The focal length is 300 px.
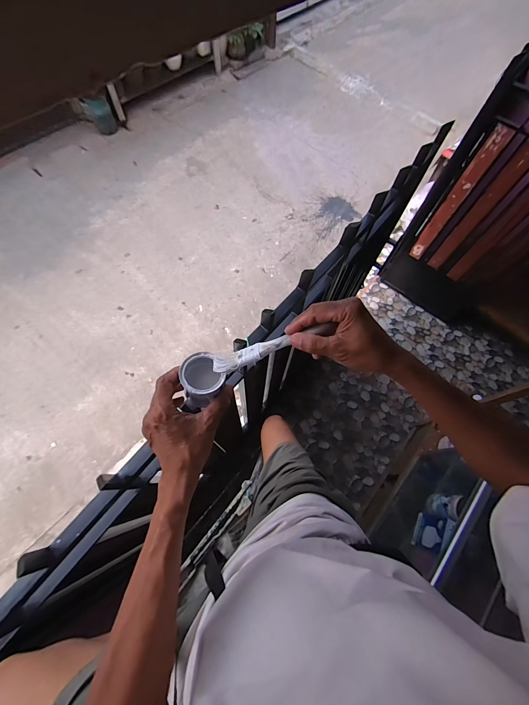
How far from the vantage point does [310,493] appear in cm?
53.8

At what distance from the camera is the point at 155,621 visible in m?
0.282

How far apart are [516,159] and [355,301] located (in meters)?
2.211

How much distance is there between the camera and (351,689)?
0.694 feet

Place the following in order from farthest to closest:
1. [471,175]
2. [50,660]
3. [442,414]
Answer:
[471,175], [50,660], [442,414]

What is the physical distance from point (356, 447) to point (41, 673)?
216.0 centimetres

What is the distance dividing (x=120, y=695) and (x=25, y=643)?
65.9cm

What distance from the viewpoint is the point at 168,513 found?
0.319 meters

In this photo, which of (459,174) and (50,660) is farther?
(459,174)

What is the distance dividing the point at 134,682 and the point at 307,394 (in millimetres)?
2249

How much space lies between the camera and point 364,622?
25.1cm

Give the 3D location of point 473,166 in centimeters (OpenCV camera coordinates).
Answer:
(133.3, -117.9, 183.4)

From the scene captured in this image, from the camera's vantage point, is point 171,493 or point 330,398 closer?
point 171,493

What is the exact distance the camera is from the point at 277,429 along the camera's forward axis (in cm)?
77.6

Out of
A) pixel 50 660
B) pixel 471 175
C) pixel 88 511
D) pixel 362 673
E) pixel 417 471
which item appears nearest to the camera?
pixel 362 673

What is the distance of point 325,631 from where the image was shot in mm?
265

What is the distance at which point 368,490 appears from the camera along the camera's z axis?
2.215 m

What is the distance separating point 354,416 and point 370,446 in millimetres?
251

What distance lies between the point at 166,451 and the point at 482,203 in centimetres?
254.8

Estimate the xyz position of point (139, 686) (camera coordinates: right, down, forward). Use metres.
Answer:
(-0.105, 0.285, 0.260)

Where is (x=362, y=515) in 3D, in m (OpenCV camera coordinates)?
(0.685, 1.141, 2.069)

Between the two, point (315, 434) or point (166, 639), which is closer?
point (166, 639)

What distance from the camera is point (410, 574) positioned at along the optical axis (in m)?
0.360
